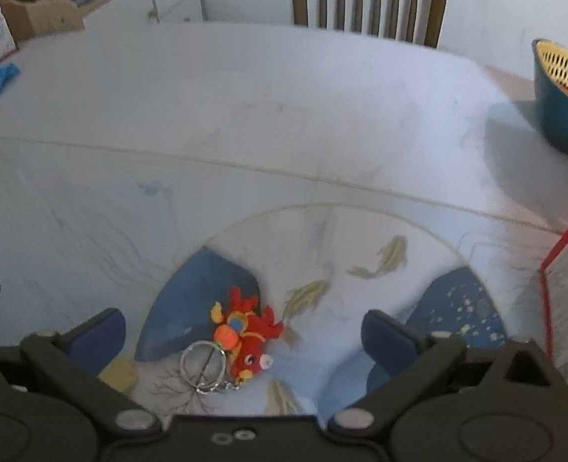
The distance between the lens and pixel (274, 240) is twenty-seven centimetres.
From the lens, pixel (272, 208) is about twenty-nine centimetres away.
The distance separating pixel (272, 208) and pixel (174, 237) is roughly eight centimetres.
The distance between the camera and pixel (2, 108) comes out to forty-one centimetres.
The depth of pixel (99, 283) is twenty-four centimetres.
Pixel (479, 37) is farther from the camera than pixel (174, 237) by sixty-nine centimetres.
The real-world distance between pixel (2, 108) and pixel (479, 37) is approximately one hundred twenty-seven centimetres.
A straight line from pixel (274, 240) to pixel (54, 33) would be seventy centimetres long.
